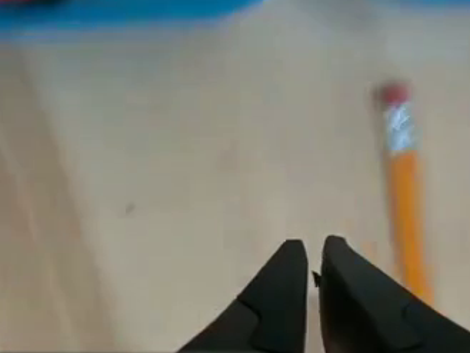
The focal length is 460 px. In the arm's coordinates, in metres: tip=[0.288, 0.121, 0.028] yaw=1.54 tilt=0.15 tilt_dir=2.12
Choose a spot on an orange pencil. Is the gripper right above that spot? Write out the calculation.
Orange pencil: at (403, 163)
Going straight down, the gripper lands at: (282, 206)
Gap right in the image ≈ 0.039 m
Gap up in the image ≈ 0.012 m
Image right, in the arm's axes = (cos(yaw), sin(yaw)) = (cos(1.54), sin(1.54)) = (0.031, 1.000)
Image up, in the arm's axes = (-sin(yaw), cos(yaw)) = (-1.000, 0.031)
Move = gap right × image right + gap up × image up = 0.039 × (0.031, 1.000) + 0.012 × (-1.000, 0.031) = (-0.011, 0.039) m
New position = tip + move = (0.288, 0.121) + (-0.011, 0.039) = (0.277, 0.160) m
Distance to move = √((-0.011)² + 0.039²) = 0.041 m
Lined up (within 0.02 m)? 0.041 ≥ 0.02, so no
